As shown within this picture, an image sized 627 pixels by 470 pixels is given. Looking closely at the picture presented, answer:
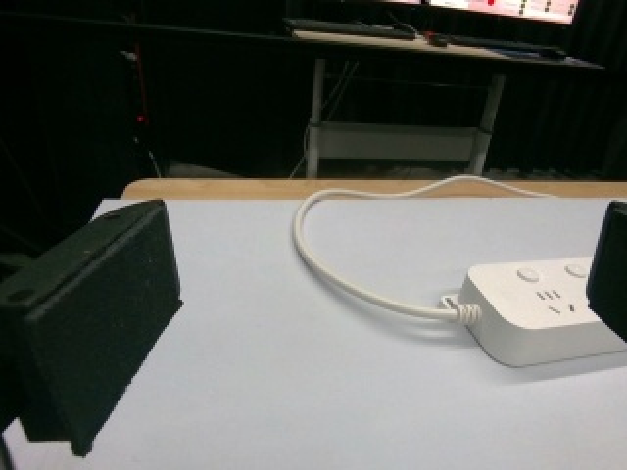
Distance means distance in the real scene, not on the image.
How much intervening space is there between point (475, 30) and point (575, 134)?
3.965ft

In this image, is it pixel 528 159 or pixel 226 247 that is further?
pixel 528 159

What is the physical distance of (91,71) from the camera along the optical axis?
1251mm

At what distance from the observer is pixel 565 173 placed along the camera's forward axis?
8.545 feet

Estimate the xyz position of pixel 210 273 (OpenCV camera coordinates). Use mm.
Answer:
(-72, 27, 309)

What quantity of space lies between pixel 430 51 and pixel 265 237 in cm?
98.2

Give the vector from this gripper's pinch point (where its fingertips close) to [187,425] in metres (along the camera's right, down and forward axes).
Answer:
(-0.080, 0.084, 0.095)

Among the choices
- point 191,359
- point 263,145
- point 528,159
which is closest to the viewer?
point 191,359

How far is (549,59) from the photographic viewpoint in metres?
1.299

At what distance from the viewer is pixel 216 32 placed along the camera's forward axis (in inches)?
38.90

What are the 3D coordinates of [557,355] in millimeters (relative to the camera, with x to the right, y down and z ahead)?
(149, 74, 247)

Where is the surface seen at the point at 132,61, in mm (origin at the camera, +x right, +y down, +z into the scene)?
(-720, -694, 1755)

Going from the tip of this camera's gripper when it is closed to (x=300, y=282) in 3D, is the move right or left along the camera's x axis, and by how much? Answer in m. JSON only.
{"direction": "left", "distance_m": 0.029}

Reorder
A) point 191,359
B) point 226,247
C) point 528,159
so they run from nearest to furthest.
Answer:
point 191,359
point 226,247
point 528,159

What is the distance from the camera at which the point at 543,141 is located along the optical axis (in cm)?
249.4

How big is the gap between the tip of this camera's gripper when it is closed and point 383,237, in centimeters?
26.9

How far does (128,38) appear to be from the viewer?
957mm

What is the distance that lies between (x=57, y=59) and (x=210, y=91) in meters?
0.700

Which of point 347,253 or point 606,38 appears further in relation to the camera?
point 606,38

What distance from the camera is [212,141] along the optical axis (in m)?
1.944

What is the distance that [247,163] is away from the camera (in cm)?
192.0

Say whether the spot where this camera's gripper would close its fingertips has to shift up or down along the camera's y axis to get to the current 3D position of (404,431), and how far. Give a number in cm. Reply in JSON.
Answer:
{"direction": "down", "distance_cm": 9.1}

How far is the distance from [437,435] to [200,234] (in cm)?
24.0

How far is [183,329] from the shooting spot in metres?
0.257

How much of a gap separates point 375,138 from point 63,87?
1116mm

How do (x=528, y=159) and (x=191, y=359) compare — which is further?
(x=528, y=159)

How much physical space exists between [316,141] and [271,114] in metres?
0.226
